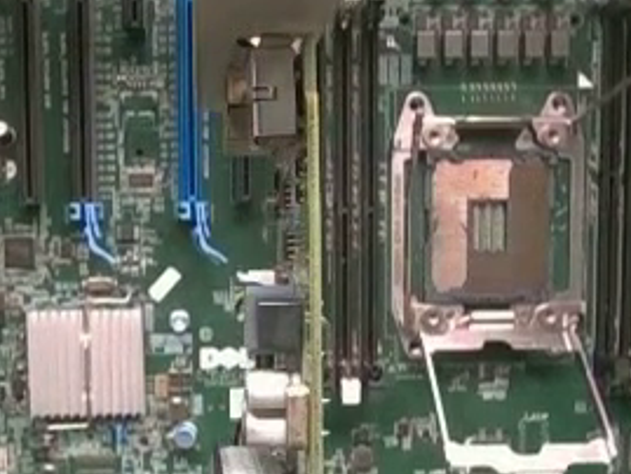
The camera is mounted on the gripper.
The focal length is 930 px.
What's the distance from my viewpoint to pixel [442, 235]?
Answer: 14.5 inches
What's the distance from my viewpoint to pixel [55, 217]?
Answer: 13.8 inches
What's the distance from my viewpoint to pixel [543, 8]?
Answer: 14.8 inches
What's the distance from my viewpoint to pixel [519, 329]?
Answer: 14.4 inches
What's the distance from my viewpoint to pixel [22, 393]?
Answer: 13.6 inches
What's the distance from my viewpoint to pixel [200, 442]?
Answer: 14.1 inches
